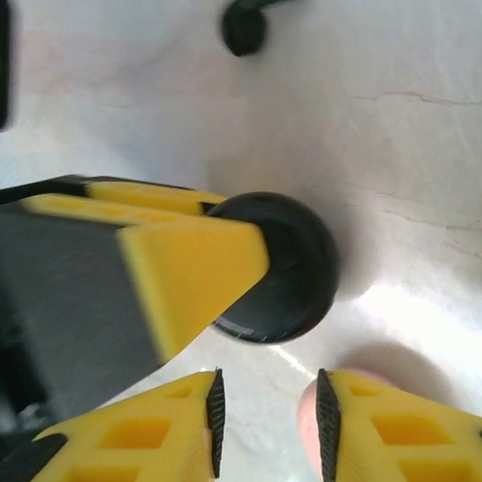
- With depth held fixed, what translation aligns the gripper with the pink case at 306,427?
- 1.4 centimetres right and 4.7 centimetres down
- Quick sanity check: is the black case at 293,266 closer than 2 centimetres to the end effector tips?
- no
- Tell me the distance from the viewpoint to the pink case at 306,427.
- 13.8 centimetres
